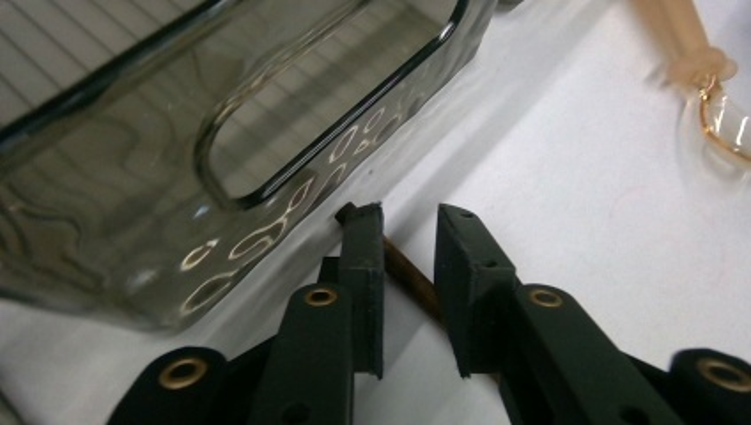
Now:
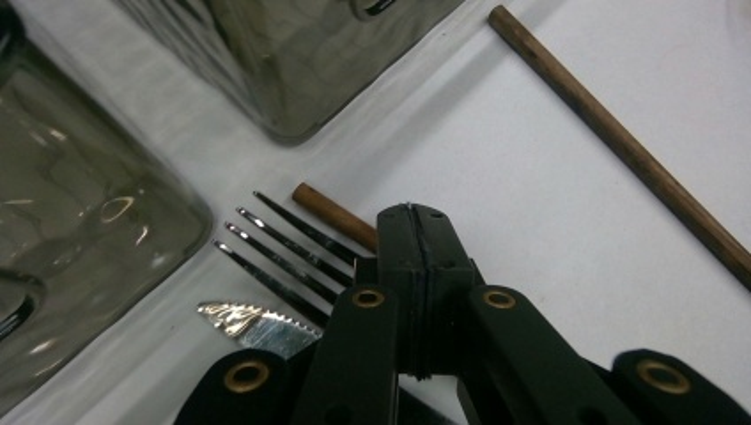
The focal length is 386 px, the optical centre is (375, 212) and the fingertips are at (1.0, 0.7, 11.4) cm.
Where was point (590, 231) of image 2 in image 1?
out of view
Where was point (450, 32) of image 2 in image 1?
[379, 169]
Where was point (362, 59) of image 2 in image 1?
[255, 229]
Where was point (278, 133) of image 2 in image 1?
[147, 328]
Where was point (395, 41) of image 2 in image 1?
[306, 198]
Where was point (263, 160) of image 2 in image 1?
[130, 355]
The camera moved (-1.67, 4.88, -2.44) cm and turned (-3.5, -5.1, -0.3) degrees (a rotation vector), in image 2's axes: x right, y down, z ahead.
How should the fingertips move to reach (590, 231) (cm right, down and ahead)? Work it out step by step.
In image 1: out of view, so can't triangulate
Estimated depth ≈ 12.4 cm
Right of the camera = (x − centre x) × depth / focal length = (590 − 375) × 12.4 / 386 = 6.9 cm
Down from the camera = (y − centre y) × depth / focal length = (231 − 212) × 12.4 / 386 = 0.6 cm
From the fingertips = (right, down, depth) − fingertips = (6.9, 0.6, 12.4) − (1.0, 0.7, 11.4) = (5.9, -0.1, 1.0) cm
Would closing now pinch that exact spot? no
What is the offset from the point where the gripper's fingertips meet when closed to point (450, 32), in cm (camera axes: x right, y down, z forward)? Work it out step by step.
In image 1: (379, 169)
Lens distortion: small
Without the rotation = (379, 169) rotated by (3.5, 5.1, 0.3) degrees = (414, 145)
Parallax in y = 145 − 32 = 113 px
Pixels from centre = 145 − 212 = -67 px
Depth = (focal length × move down − pixels from centre × move ahead) / parallax = (386 × 4.88 − (-67) × (-2.44)) / 113 = (1883.68 − 163.48) / 113 = 1720.2 / 113 = 15.2 cm
Right of the camera = (x − centre x) × depth / focal length = (450 − 375) × 15.2 / 386 = 3.0 cm
Down from the camera = (y − centre y) × depth / focal length = (32 − 212) × 15.2 / 386 = -7.1 cm
From the fingertips = (right, down, depth) − fingertips = (3.0, -7.1, 15.2) − (1.0, 0.7, 11.4) = (2.0, -7.8, 3.8) cm
Would closing now pinch that exact spot? no
